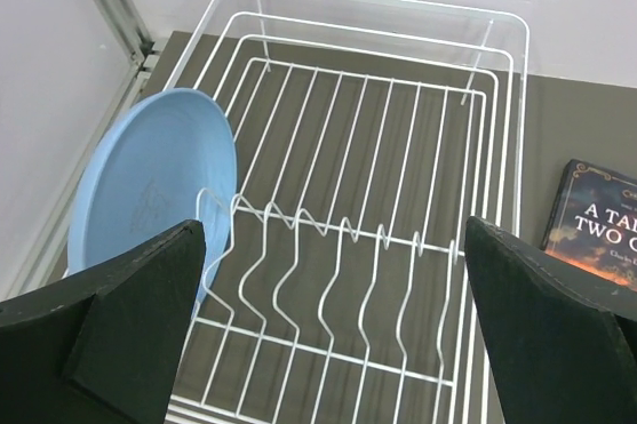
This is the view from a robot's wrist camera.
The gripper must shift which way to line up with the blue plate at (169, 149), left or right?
Left.

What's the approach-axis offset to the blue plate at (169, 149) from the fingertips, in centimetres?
15.4 cm.

